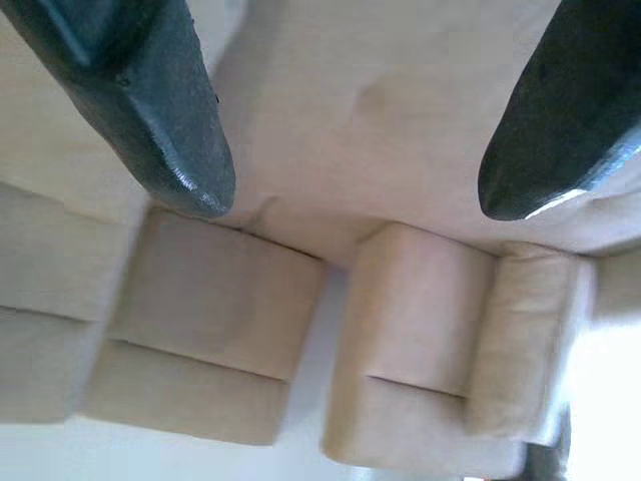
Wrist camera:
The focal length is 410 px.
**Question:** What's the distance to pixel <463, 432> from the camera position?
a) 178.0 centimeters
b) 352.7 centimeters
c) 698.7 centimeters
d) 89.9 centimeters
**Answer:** d)

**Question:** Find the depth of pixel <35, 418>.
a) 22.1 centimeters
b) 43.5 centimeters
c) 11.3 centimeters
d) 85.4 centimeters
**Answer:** d)

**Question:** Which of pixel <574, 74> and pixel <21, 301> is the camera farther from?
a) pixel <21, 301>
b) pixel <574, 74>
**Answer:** a)

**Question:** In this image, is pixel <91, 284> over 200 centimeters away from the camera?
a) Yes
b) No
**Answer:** b)

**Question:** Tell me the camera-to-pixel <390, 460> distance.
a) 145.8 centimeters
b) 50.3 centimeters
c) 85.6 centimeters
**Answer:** c)

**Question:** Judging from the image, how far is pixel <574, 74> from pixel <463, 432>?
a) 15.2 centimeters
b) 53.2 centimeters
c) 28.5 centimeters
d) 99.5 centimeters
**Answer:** d)

